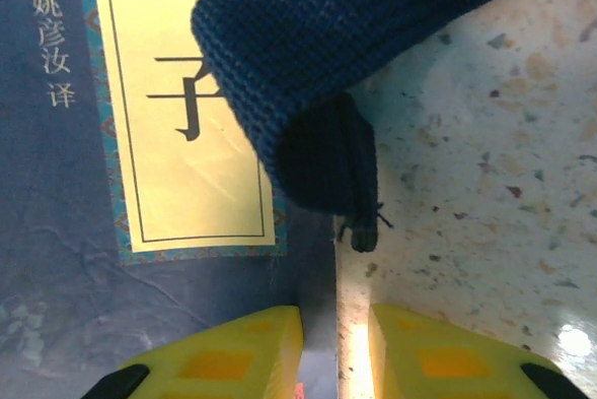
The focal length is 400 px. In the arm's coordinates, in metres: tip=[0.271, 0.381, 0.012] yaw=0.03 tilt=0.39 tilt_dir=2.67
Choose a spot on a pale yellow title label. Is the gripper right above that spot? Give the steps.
Pale yellow title label: pixel (183, 79)
Going straight down, the gripper lands at: (332, 317)
Offset right in the image ≈ -0.030 m
Offset up in the image ≈ 0.056 m
Image right, in the arm's axes = (cos(yaw), sin(yaw)) = (cos(0.03), sin(0.03)) = (1.000, 0.030)
Image up, in the arm's axes = (-sin(yaw), cos(yaw)) = (-0.030, 1.000)
Move = offset right × image right + offset up × image up = -0.030 × (1.000, 0.030) + 0.056 × (-0.030, 1.000) = (-0.032, 0.055) m
Target = tip + move = (0.271, 0.381) + (-0.032, 0.055) = (0.239, 0.436) m
Length of the move = √((-0.032)² + 0.055²) = 0.064 m
Lined up (within 0.02 m)? 0.064 ≥ 0.02, so no
